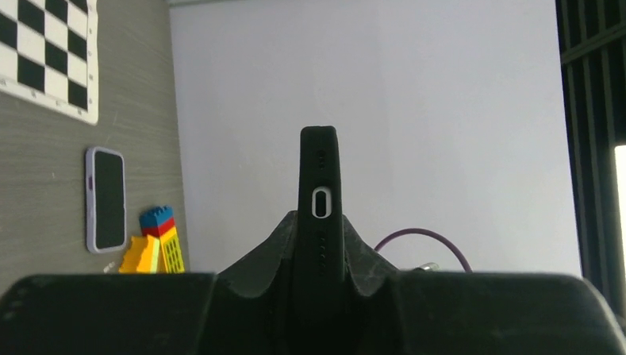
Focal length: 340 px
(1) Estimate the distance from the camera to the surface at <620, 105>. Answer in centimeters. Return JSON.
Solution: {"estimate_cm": 202.3}
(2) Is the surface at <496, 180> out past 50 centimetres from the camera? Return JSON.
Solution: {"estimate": true}
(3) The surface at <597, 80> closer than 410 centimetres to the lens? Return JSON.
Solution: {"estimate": true}
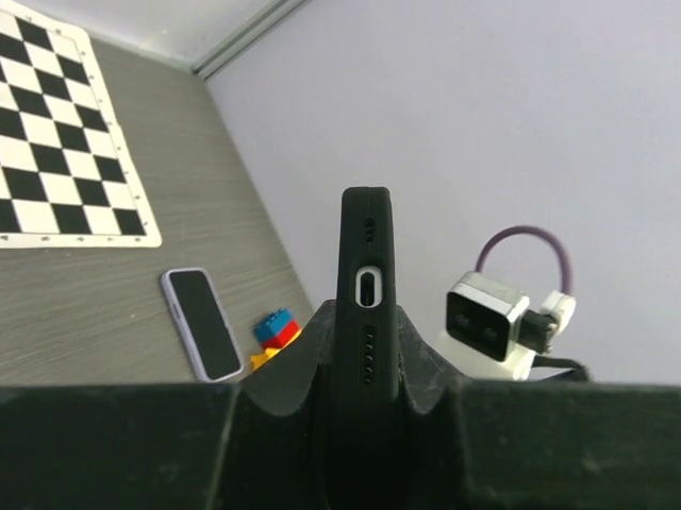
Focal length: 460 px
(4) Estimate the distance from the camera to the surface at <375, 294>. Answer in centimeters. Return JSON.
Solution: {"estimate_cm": 9.9}
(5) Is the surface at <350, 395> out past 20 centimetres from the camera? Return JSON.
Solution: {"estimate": false}
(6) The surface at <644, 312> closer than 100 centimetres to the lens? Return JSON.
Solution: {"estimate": true}
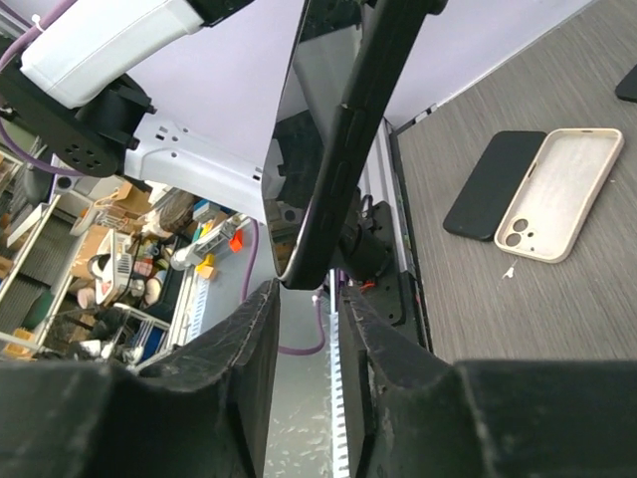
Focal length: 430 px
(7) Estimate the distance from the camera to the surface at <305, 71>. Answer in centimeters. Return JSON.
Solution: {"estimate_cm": 15.1}
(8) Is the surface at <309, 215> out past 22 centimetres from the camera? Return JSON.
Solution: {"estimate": false}
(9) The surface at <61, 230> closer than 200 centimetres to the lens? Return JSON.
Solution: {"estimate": false}
